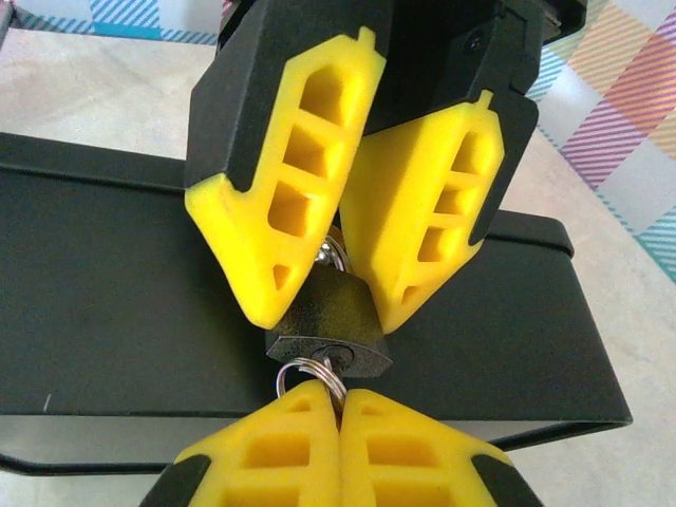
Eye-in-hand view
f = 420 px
For the fingers to line up with the box located at (106,275), the hand should shift 0.065 m to the left.
Distance from the claw tips to the padlock located at (325,319) is estimated at 0.021 m.
To be level with the box located at (106,275), the gripper must still advance 0.033 m.
